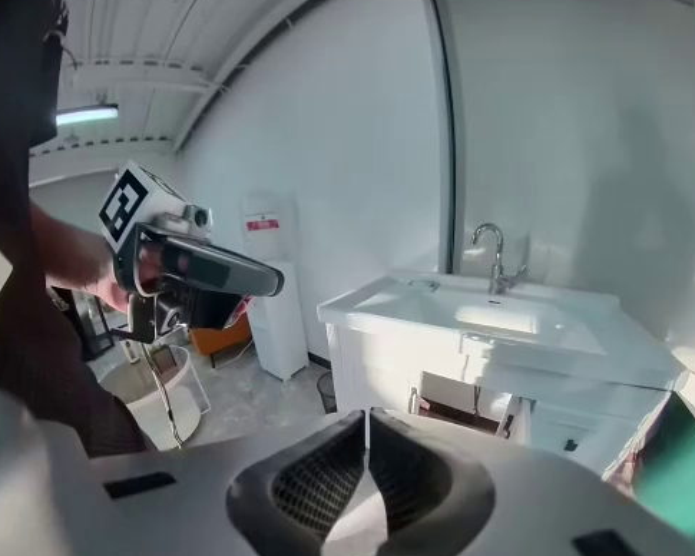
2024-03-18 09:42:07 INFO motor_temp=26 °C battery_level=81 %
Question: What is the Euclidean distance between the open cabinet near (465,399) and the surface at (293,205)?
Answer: That's roughly 58.8 in.

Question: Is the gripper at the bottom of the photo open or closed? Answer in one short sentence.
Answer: The gripper is closed or nearly closed.

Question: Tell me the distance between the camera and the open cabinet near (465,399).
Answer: 34.2 in or so.

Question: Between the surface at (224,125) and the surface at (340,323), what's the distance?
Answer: 96.4 in or so.

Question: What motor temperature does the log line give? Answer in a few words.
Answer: 26 °C

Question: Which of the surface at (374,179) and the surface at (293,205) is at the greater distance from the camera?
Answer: The surface at (293,205) sits farther back.

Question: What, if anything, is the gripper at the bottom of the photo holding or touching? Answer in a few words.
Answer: A thin white piece of material

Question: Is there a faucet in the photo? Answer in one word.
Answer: Yes

